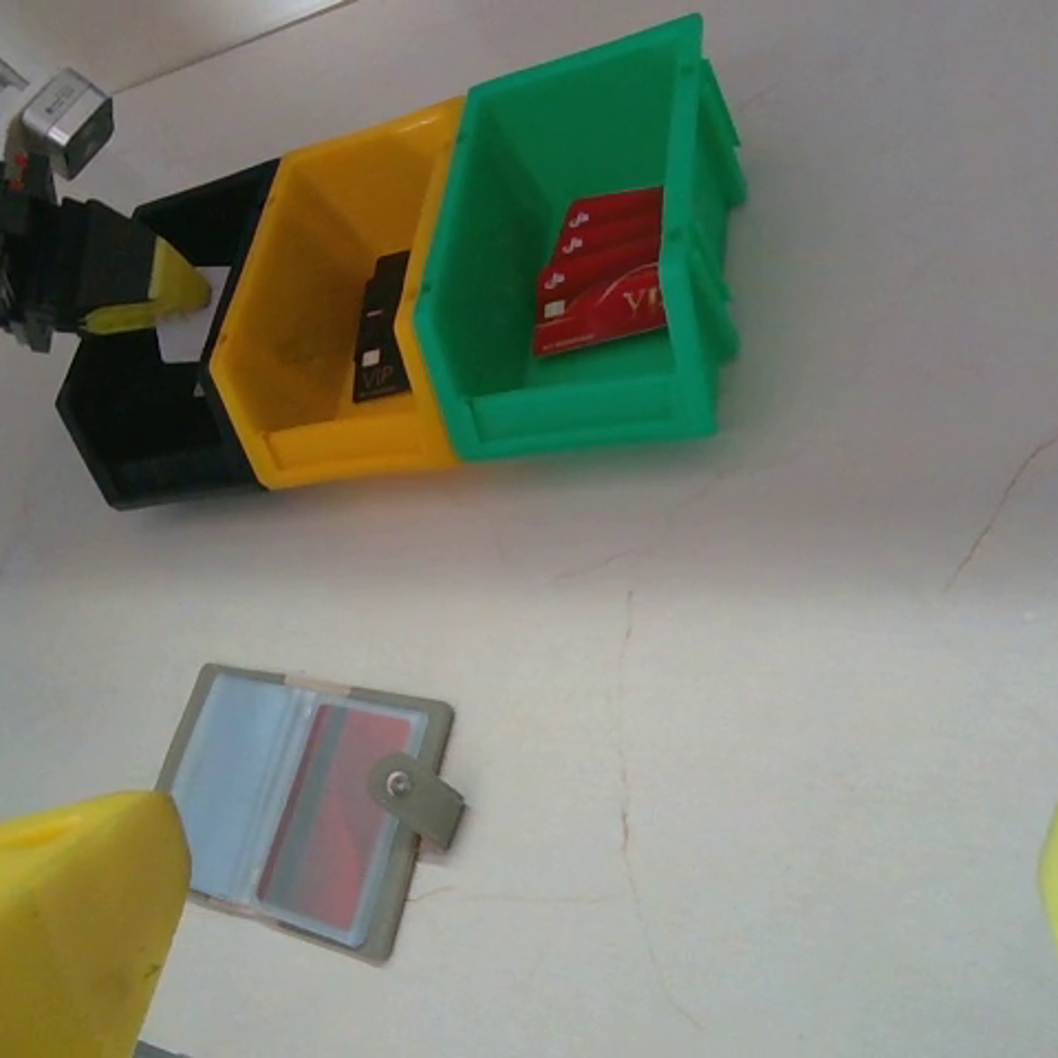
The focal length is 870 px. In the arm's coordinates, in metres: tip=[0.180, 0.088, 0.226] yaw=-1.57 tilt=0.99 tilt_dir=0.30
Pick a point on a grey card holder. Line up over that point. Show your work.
Grey card holder: at (309, 805)
Spot straight below the gripper: (889, 915)
Offset right in the image: about -0.238 m
Offset up in the image: about 0.044 m
Image right, in the arm's axes = (cos(yaw), sin(yaw)) = (cos(-1.57), sin(-1.57)) = (0.001, -1.000)
Image up, in the arm's axes = (-sin(yaw), cos(yaw)) = (1.000, 0.001)
Move = offset right * image right + offset up * image up = -0.238 * (0.001, -1.000) + 0.044 * (1.000, 0.001) = (0.044, 0.238) m
Target = tip + move = (0.180, 0.088) + (0.044, 0.238) = (0.224, 0.326) m
Length of the move = sqrt(0.044^2 + 0.238^2) = 0.242 m
Lined up already (within 0.02 m)? 0.242 >= 0.02, so no
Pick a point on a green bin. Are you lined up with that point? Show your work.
Green bin: at (508, 265)
Spot straight below the gripper: (889, 915)
Offset right in the image: about -0.137 m
Offset up in the image: about 0.287 m
Image right, in the arm's axes = (cos(yaw), sin(yaw)) = (cos(-1.57), sin(-1.57)) = (0.001, -1.000)
Image up, in the arm's axes = (-sin(yaw), cos(yaw)) = (1.000, 0.001)
Move = offset right * image right + offset up * image up = -0.137 * (0.001, -1.000) + 0.287 * (1.000, 0.001) = (0.287, 0.137) m
Target = tip + move = (0.180, 0.088) + (0.287, 0.137) = (0.467, 0.225) m
Length of the move = sqrt(0.287^2 + 0.137^2) = 0.318 m
Lined up (within 0.02 m)? 0.318 >= 0.02, so no
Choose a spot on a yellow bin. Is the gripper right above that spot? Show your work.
Yellow bin: at (320, 331)
Spot straight below the gripper: (889, 915)
Offset right in the image: about -0.258 m
Offset up in the image: about 0.290 m
Image right, in the arm's axes = (cos(yaw), sin(yaw)) = (cos(-1.57), sin(-1.57)) = (0.001, -1.000)
Image up, in the arm's axes = (-sin(yaw), cos(yaw)) = (1.000, 0.001)
Move = offset right * image right + offset up * image up = -0.258 * (0.001, -1.000) + 0.290 * (1.000, 0.001) = (0.290, 0.258) m
Target = tip + move = (0.180, 0.088) + (0.290, 0.258) = (0.470, 0.346) m
Length of the move = sqrt(0.290^2 + 0.258^2) = 0.388 m
Lined up (within 0.02 m)? 0.388 >= 0.02, so no
